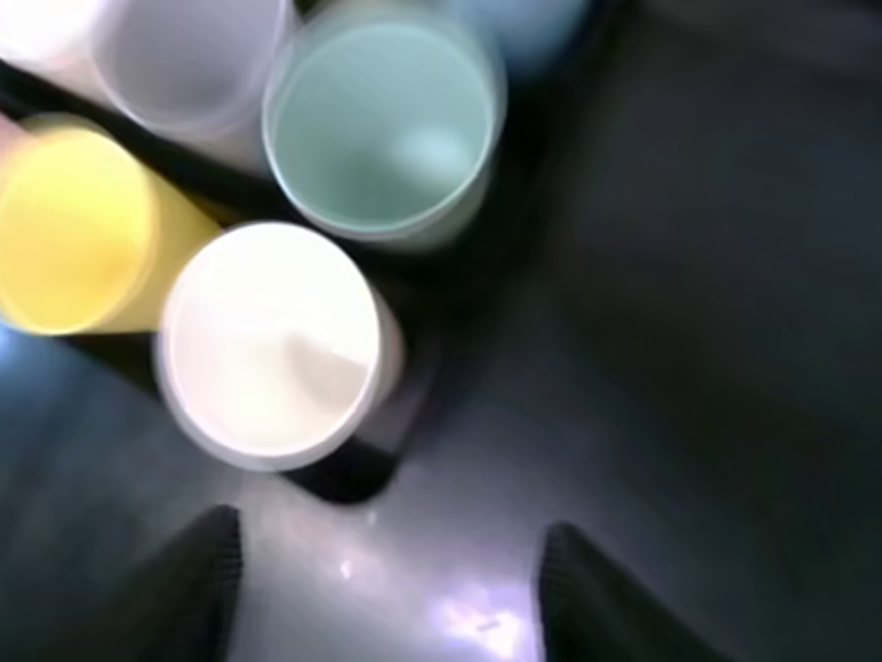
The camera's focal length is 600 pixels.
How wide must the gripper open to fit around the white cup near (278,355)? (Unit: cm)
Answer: 7.4 centimetres.
